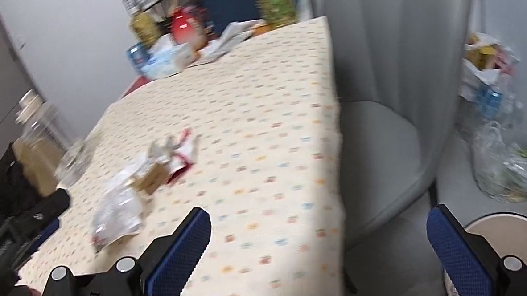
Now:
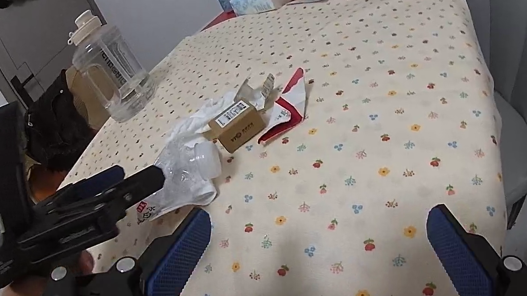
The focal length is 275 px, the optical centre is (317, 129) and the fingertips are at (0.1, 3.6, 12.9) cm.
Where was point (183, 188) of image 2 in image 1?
[120, 224]
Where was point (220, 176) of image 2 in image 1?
[143, 212]
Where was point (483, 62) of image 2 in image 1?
[330, 94]
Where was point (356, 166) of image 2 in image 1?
[222, 191]
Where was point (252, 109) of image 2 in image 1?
[158, 163]
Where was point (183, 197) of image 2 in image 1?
[122, 230]
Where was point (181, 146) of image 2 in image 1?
[116, 195]
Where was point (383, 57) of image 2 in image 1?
[248, 107]
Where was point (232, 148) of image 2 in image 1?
[150, 191]
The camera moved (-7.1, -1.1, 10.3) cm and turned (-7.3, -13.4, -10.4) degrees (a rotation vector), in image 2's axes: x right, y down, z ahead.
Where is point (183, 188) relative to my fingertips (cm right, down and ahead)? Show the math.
In image 1: (120, 224)
Lens distortion: too large to triangulate
Estimated depth ≈ 21.2 cm
Right of the camera ≈ -11.6 cm
Down from the camera ≈ 5.1 cm
Offset = (right, down, depth) − fingertips = (-11.6, 5.1, 21.2) − (0.1, 3.6, 12.9) = (-11.7, 1.5, 8.3) cm
Would closing now pinch that exact spot? no
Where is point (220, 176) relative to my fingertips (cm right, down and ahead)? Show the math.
In image 1: (143, 212)
Lens distortion: too large to triangulate
Estimated depth ≈ 23.8 cm
Right of the camera ≈ -8.9 cm
Down from the camera ≈ 4.4 cm
Offset = (right, down, depth) − fingertips = (-8.9, 4.4, 23.8) − (0.1, 3.6, 12.9) = (-9.0, 0.8, 10.9) cm
Would closing now pinch that exact spot? no
